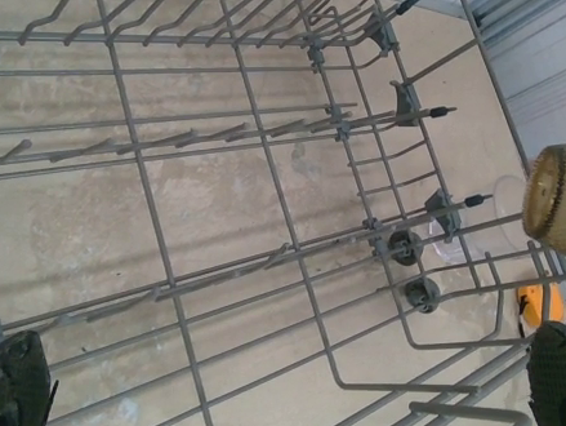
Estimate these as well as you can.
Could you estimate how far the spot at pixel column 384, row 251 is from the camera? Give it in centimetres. about 45.0 cm
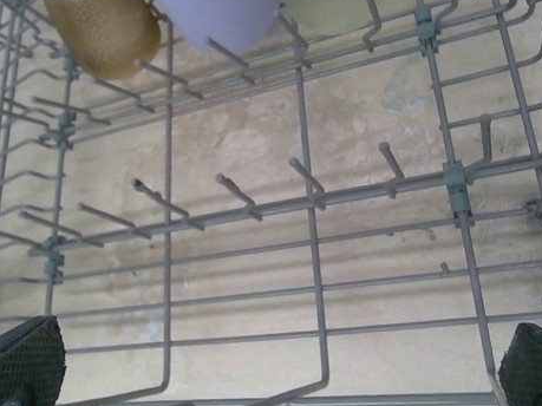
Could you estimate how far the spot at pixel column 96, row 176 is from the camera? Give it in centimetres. about 42.3 cm
